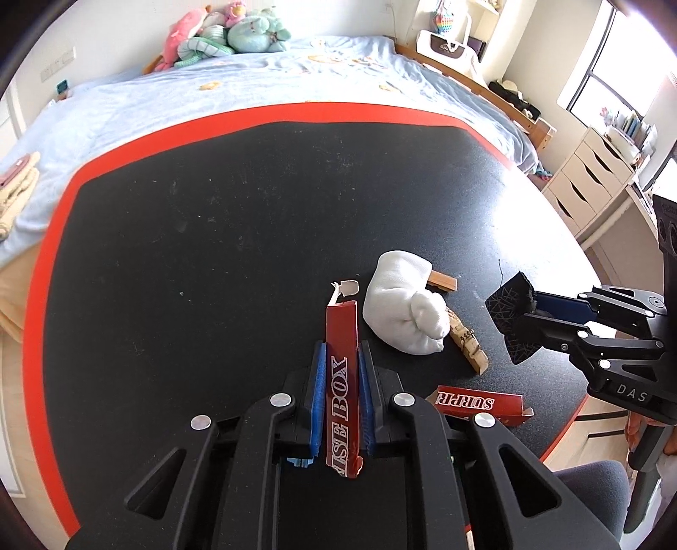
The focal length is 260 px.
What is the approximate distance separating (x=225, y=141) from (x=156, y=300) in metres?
0.207

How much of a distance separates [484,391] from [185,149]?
0.375 meters

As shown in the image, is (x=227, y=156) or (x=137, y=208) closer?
(x=137, y=208)

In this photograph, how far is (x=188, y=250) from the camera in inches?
6.94

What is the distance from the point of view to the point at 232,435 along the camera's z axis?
6.7 centimetres

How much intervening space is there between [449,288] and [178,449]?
198 mm

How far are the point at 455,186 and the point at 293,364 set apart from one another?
0.875 ft

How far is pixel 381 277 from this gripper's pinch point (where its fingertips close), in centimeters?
6.1

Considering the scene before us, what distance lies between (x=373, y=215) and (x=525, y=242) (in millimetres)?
197

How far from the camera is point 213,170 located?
224 millimetres

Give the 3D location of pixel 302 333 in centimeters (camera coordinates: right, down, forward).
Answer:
(-2.5, 2.9, 16.3)

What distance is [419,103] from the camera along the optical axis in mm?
601

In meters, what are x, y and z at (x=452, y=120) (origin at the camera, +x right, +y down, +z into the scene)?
(0.220, -0.332, 0.410)

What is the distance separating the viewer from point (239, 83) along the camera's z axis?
507 millimetres

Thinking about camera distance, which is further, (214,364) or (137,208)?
(137,208)

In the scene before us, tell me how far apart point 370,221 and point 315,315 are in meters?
0.099

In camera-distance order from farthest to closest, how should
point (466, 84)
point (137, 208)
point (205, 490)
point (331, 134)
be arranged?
point (466, 84) > point (331, 134) > point (137, 208) > point (205, 490)

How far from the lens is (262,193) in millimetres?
216

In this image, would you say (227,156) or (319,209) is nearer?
(319,209)

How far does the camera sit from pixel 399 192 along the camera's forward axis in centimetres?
24.8

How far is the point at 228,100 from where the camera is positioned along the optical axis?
43.9 cm

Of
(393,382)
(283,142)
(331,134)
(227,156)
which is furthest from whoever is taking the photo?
(331,134)

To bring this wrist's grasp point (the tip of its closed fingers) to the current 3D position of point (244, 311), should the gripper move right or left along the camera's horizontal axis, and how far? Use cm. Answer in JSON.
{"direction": "left", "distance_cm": 6.4}

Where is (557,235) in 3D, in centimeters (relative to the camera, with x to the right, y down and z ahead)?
(32.4, -7.7, 28.8)

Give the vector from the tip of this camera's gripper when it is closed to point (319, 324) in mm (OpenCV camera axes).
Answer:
(-14, -10, 38)

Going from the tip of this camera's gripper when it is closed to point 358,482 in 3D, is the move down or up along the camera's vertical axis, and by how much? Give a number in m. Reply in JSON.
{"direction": "down", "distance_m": 0.081}

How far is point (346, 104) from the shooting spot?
1.141 ft
